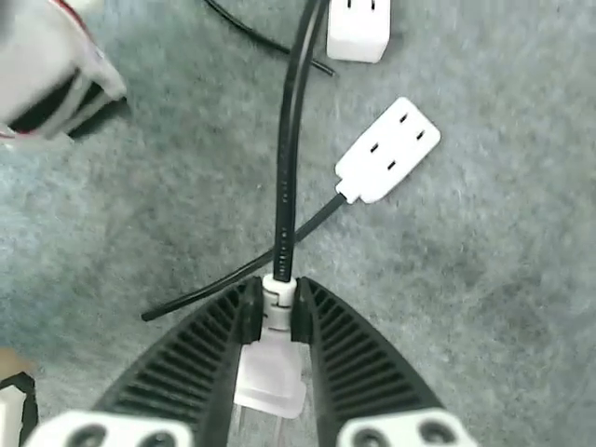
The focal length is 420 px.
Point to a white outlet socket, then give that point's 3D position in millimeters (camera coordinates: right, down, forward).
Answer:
(389, 149), at (52, -37, 226)

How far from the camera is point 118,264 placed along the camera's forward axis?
0.791 ft

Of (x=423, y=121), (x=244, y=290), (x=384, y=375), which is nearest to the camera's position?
(x=384, y=375)

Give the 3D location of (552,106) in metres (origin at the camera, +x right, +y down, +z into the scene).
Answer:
(0.146, -0.063, 0.239)

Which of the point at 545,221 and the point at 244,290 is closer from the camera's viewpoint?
the point at 244,290

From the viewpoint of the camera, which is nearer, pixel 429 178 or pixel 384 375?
pixel 384 375

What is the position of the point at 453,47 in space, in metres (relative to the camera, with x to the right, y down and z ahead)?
(0.092, -0.099, 0.245)

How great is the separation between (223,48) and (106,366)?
0.198m

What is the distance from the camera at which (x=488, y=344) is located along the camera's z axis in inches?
9.06

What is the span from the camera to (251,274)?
0.242m

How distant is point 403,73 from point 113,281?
0.676 feet

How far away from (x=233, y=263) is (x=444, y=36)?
0.585 feet

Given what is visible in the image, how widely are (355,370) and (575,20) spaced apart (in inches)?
10.00

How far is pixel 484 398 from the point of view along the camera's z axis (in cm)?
22.8

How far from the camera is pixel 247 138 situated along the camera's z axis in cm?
25.1

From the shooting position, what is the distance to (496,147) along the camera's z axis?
24.0cm

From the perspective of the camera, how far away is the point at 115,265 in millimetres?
241

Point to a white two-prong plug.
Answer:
(270,373)

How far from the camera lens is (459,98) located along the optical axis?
0.803 feet
